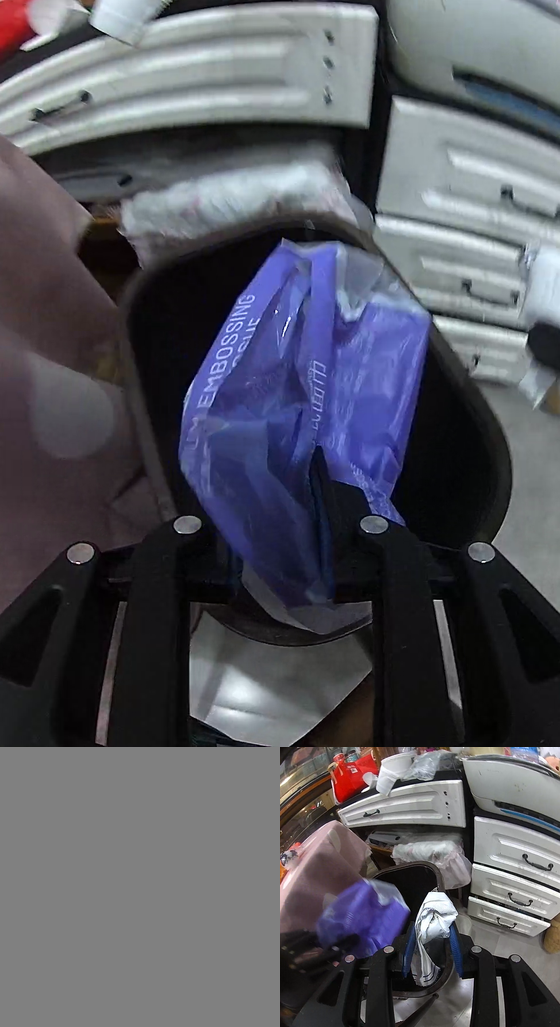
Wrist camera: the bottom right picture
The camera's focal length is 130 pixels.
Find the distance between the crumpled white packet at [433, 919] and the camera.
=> 112mm
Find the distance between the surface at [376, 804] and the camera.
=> 450mm
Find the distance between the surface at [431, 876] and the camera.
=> 335mm
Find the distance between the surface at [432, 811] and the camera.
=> 364mm
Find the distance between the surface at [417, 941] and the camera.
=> 100mm
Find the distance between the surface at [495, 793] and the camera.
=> 207mm
